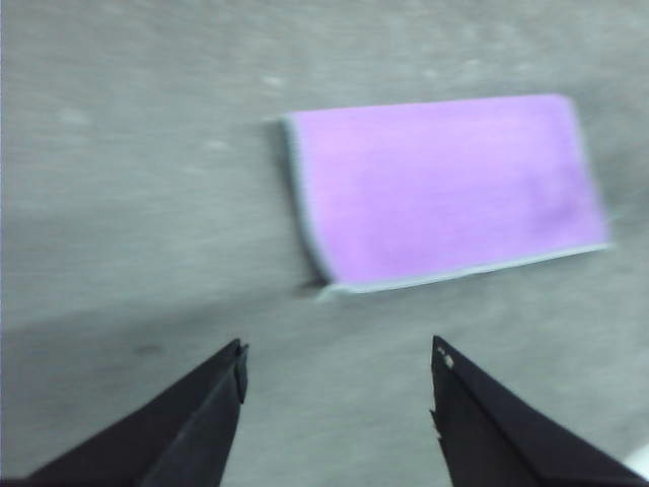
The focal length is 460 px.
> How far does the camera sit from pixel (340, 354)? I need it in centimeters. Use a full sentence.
From the lens, pixel (340, 354) is about 26.3 centimeters away.
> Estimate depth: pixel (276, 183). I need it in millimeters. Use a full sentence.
Pixel (276, 183) appears at a camera distance of 290 millimeters.
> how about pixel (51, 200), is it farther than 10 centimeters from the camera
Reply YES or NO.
YES.
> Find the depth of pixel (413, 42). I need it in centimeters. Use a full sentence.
From where the picture was taken, pixel (413, 42) is about 37.5 centimeters away.
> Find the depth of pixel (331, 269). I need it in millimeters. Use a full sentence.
Pixel (331, 269) sits 270 millimeters from the camera.
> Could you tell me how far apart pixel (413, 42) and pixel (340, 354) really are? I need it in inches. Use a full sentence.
Measured in 3D, the distance from pixel (413, 42) to pixel (340, 354) is 10.2 inches.
